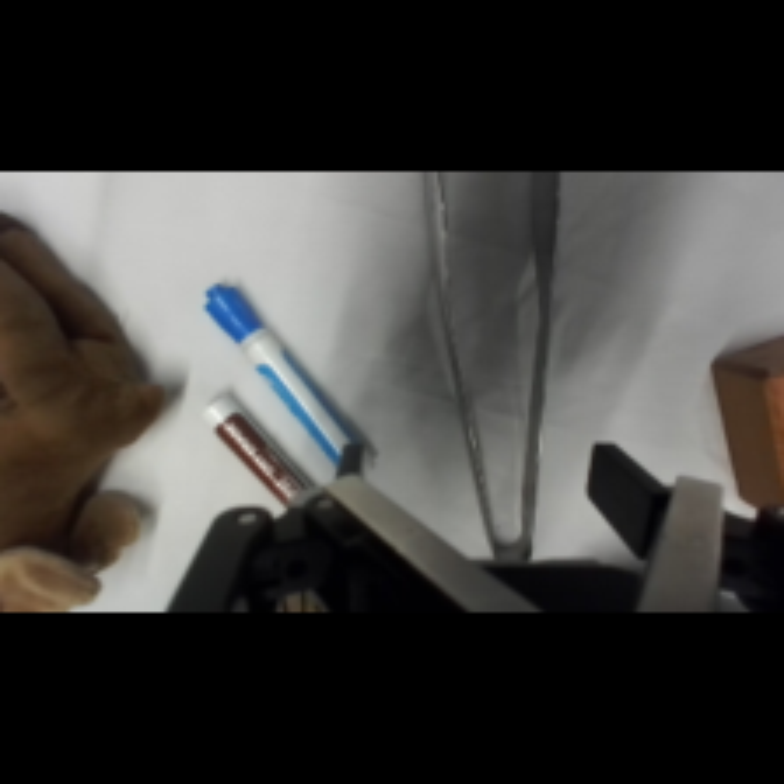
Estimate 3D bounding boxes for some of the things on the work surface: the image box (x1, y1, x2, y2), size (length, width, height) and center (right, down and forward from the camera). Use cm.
- blue marker: [206, 287, 350, 466]; [10.7, 1.8, 1.6]; [-5.7, -1.0, 22.6] cm
- dark red marker: [203, 396, 315, 508]; [6.9, 1.9, 1.6]; [-7.3, 3.1, 23.6] cm

